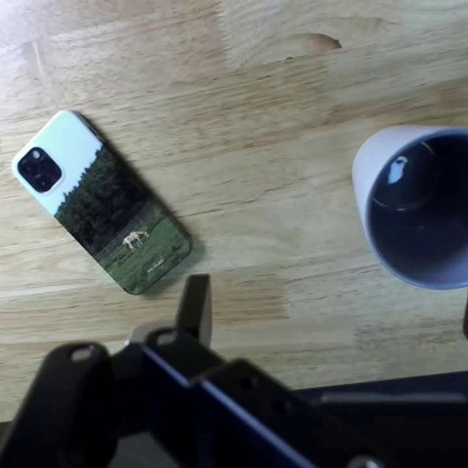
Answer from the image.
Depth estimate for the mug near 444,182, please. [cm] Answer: approximately 34.7 centimeters
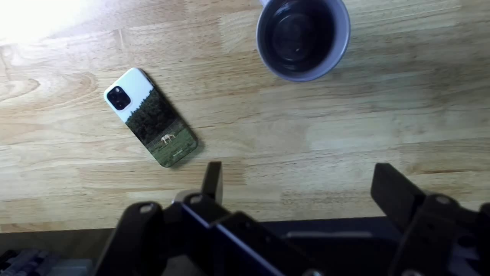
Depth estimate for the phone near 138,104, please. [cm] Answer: approximately 41.6 centimeters
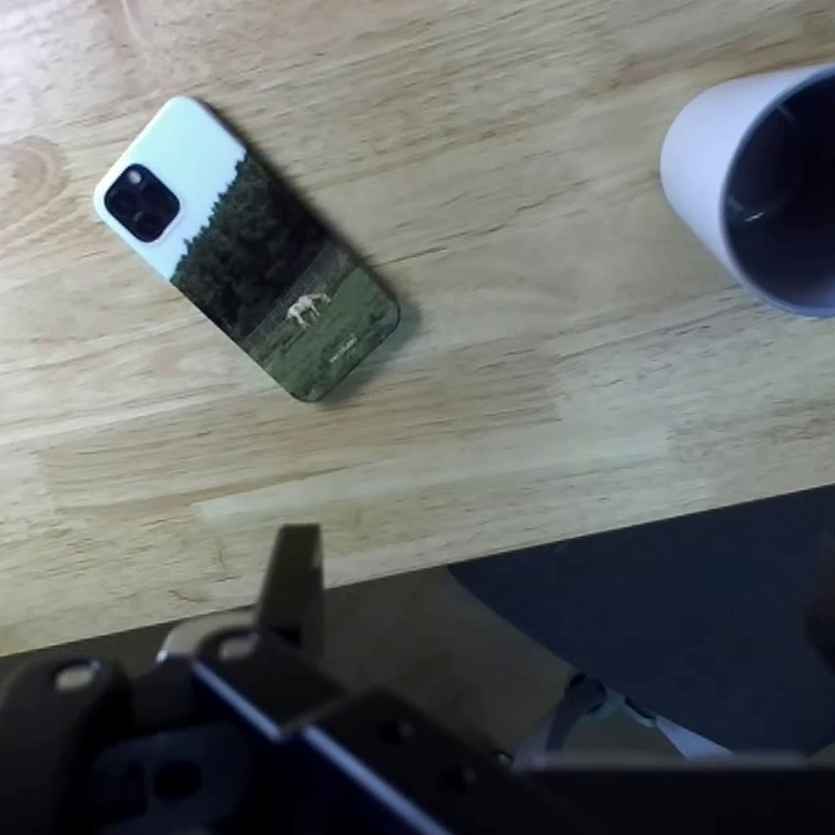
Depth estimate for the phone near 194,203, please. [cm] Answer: approximately 43.4 centimeters
